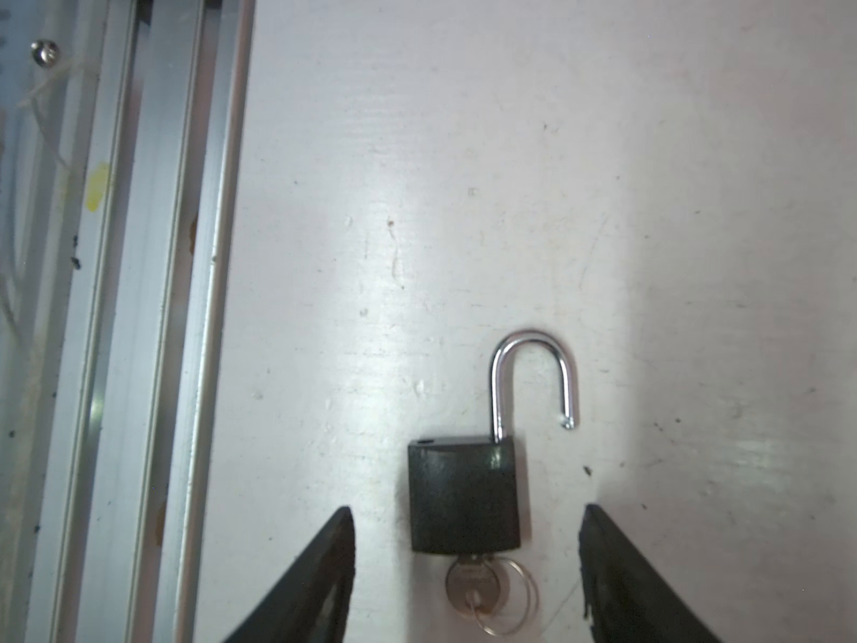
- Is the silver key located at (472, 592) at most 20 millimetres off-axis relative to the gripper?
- nope
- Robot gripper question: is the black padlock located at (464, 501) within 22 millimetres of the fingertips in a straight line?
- yep
